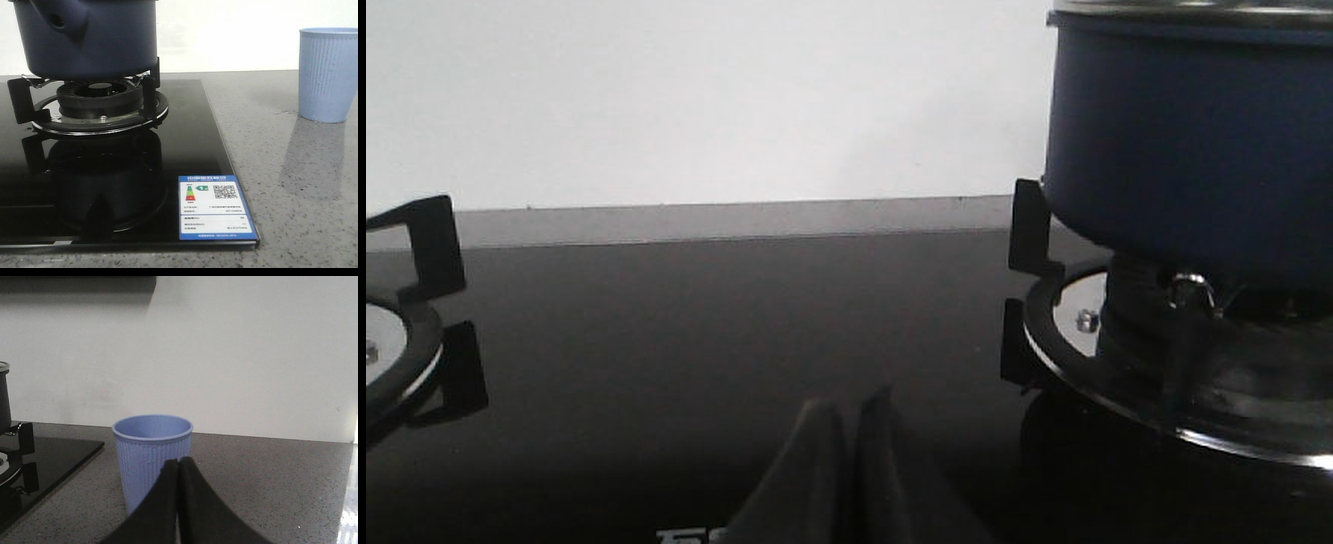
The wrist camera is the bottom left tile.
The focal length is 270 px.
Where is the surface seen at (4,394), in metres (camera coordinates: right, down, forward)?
(-0.233, -0.013, 0.363)

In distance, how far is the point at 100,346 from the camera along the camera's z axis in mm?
578

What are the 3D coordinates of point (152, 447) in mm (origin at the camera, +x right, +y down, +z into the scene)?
(-25, 39, 245)

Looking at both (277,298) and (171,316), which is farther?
(171,316)

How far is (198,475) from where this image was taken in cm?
9.0

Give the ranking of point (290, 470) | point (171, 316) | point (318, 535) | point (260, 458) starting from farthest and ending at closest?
point (171, 316), point (260, 458), point (290, 470), point (318, 535)

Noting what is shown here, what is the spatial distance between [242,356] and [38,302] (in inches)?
17.29

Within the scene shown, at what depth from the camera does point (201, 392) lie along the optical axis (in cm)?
56.9

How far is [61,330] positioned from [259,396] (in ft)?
1.43

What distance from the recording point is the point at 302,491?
1.198ft

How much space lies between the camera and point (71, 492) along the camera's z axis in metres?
0.35

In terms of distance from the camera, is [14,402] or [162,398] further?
[14,402]

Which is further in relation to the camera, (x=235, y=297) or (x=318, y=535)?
(x=235, y=297)

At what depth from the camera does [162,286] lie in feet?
1.75

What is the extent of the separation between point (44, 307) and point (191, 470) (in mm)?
609

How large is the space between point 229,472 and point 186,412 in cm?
20.0

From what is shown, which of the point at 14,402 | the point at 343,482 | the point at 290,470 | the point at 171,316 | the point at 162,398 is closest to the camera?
the point at 343,482

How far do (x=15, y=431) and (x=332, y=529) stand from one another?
0.43 metres

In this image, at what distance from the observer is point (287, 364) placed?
20.85 inches

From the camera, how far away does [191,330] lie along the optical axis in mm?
544

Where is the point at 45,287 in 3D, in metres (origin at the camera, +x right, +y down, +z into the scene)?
(-0.279, -0.241, 0.570)

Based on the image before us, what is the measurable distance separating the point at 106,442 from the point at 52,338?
26.0 centimetres

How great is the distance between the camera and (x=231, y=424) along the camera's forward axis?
0.57 m
